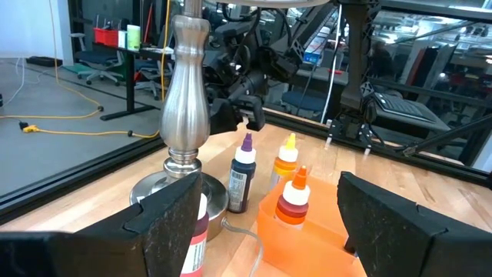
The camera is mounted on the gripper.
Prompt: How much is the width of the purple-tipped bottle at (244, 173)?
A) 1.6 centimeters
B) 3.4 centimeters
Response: B

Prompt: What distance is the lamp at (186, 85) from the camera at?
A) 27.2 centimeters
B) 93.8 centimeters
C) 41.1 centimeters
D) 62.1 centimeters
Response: A

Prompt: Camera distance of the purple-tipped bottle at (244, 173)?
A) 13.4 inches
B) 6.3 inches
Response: A

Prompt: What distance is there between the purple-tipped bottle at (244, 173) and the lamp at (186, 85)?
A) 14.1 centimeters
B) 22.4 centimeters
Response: A

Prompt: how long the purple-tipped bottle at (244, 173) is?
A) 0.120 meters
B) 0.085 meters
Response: A

